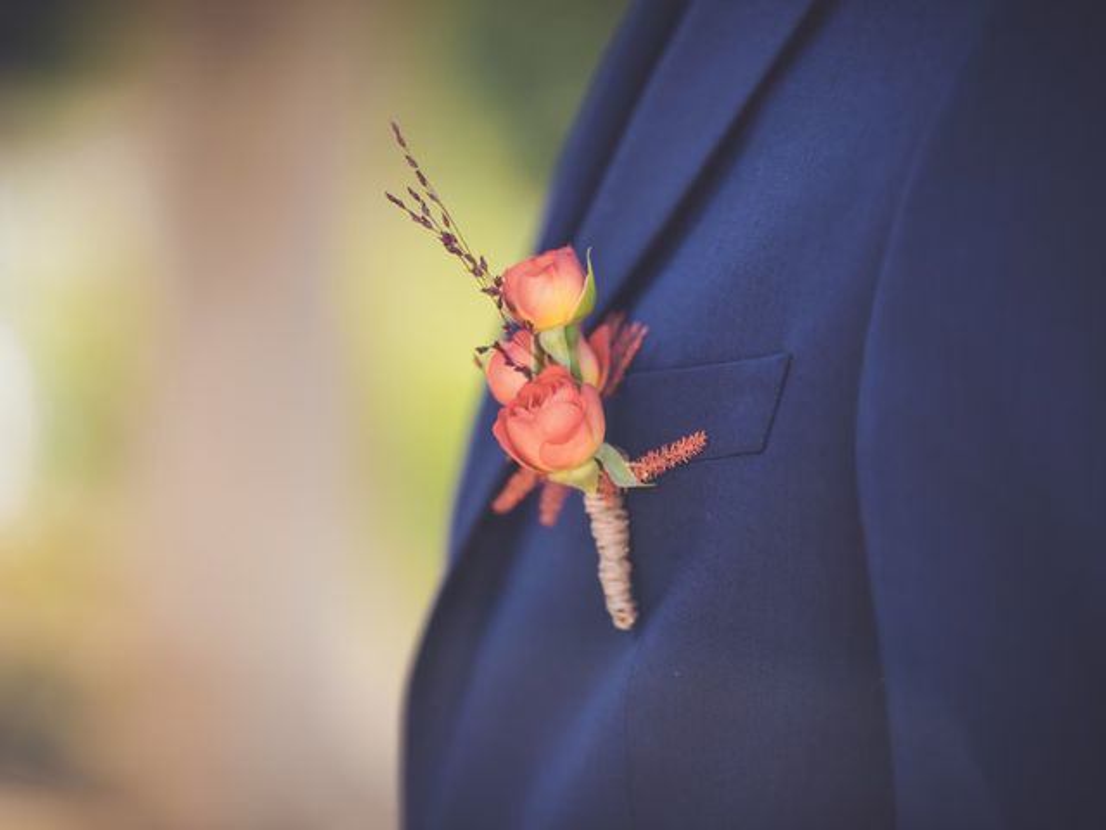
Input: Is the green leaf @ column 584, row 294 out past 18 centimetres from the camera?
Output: Yes
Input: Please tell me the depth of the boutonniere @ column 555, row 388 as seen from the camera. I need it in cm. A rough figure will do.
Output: Roughly 40 centimetres
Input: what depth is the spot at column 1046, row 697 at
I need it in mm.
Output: Roughly 358 millimetres
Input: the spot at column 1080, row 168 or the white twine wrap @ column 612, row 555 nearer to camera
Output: The spot at column 1080, row 168
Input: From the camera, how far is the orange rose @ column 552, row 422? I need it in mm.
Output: Roughly 394 millimetres
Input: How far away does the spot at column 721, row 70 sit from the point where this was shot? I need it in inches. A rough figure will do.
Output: Roughly 17 inches
